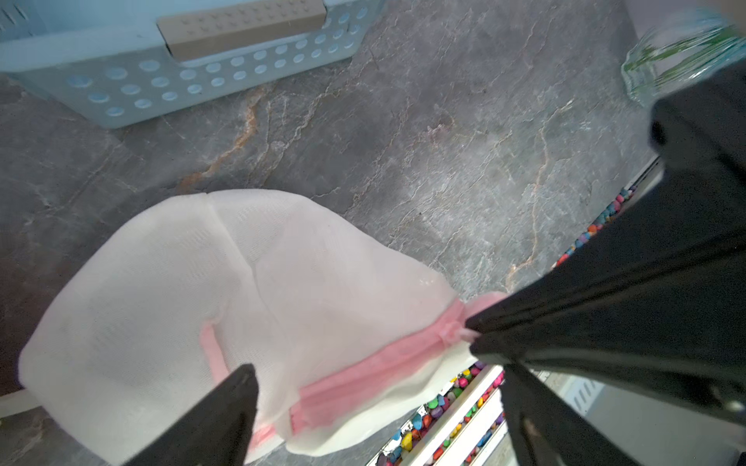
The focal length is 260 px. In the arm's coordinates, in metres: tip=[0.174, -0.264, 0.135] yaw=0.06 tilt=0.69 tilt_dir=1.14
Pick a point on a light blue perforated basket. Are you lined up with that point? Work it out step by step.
Light blue perforated basket: at (86, 54)
Where the gripper would land if lowered straight down: (319, 317)
Gap right in the picture ≈ -0.108 m
Gap up in the picture ≈ 0.116 m
Picture right, in the arm's axes = (cos(yaw), sin(yaw)) = (cos(0.06), sin(0.06)) = (0.998, 0.060)
Picture up, in the arm's axes = (-sin(yaw), cos(yaw)) = (-0.060, 0.998)
Move = gap right · picture right + gap up · picture up = -0.108 · (0.998, 0.060) + 0.116 · (-0.060, 0.998) = (-0.115, 0.109) m
Goal = tip + move = (0.174, -0.264) + (-0.115, 0.109) = (0.059, -0.155) m
Distance to move = √((-0.115)² + 0.109²) = 0.158 m
Lined up (within 0.02 m)? 0.158 ≥ 0.02, so no
